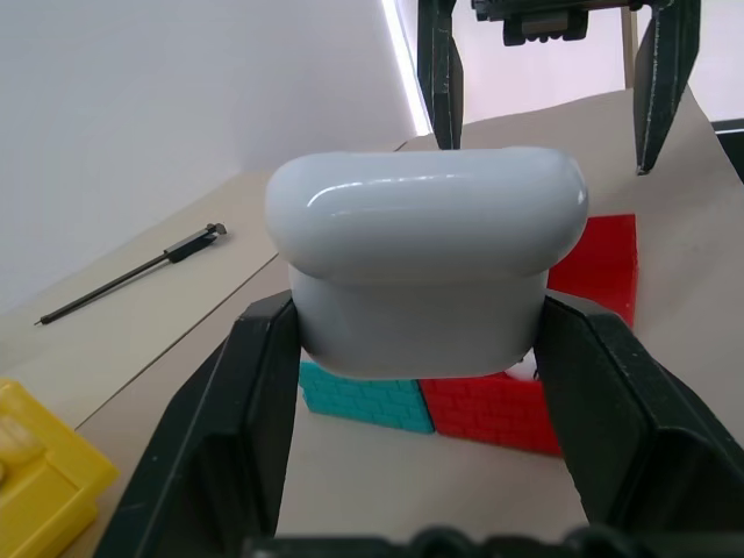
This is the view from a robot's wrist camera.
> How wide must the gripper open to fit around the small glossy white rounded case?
4.5 centimeters
